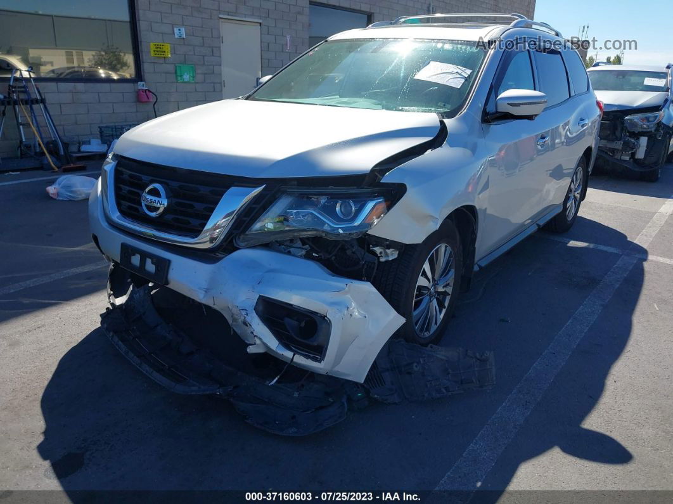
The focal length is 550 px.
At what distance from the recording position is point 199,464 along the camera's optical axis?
241cm

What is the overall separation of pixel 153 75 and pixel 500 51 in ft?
28.1

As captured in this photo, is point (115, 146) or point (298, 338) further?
point (115, 146)

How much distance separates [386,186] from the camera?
8.38 feet

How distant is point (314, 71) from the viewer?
13.9 ft

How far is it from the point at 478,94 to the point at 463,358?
5.45 ft

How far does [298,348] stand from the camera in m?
2.43

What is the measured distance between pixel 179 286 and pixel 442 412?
1485 millimetres

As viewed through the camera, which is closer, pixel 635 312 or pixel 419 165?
pixel 419 165

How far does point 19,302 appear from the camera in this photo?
3.86 m

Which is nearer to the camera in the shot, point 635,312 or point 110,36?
point 635,312

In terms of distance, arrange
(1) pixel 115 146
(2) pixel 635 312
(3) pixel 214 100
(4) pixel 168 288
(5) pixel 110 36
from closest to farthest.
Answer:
1. (4) pixel 168 288
2. (1) pixel 115 146
3. (2) pixel 635 312
4. (5) pixel 110 36
5. (3) pixel 214 100

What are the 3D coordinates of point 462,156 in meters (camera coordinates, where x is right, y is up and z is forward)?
(0.72, 0.54, 3.10)

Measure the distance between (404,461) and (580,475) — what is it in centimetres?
78

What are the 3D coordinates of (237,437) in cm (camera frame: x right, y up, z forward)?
(-47, -88, 258)

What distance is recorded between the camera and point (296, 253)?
2520 millimetres

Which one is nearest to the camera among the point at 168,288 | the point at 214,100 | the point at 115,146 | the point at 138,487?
the point at 138,487

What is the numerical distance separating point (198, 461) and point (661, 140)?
372 inches

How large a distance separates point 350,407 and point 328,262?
783mm

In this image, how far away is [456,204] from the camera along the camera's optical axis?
2998 mm

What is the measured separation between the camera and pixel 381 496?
2.29 meters

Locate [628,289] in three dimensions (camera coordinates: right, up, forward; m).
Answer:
(2.48, -0.32, 4.64)

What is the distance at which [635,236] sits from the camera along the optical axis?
623 centimetres
